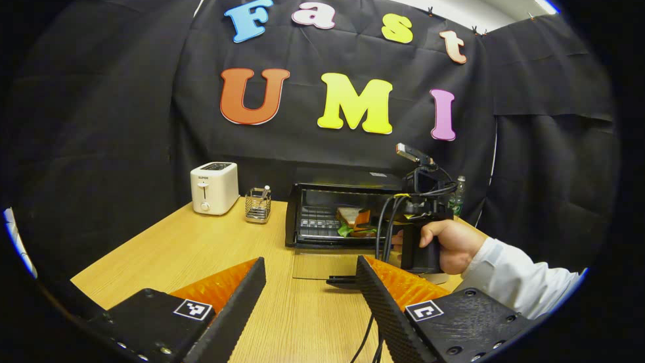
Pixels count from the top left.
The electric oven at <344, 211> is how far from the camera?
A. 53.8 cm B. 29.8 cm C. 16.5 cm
A
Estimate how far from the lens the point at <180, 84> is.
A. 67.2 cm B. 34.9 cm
A
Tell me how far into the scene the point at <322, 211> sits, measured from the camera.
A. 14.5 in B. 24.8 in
B
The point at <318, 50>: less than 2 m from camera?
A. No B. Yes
B
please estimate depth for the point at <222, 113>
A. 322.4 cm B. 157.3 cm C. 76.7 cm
C
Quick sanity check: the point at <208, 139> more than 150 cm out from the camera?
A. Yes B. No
B
